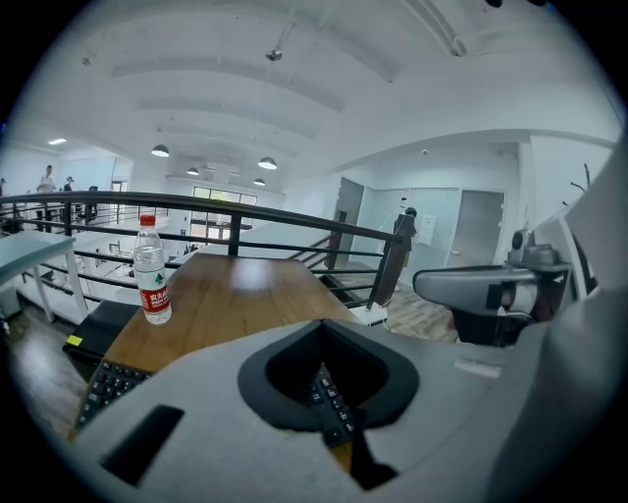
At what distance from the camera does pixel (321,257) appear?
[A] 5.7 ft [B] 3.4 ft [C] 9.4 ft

C

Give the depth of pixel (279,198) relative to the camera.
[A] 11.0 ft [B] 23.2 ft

B

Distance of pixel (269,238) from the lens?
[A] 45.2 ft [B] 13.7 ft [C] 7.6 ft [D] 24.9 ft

C

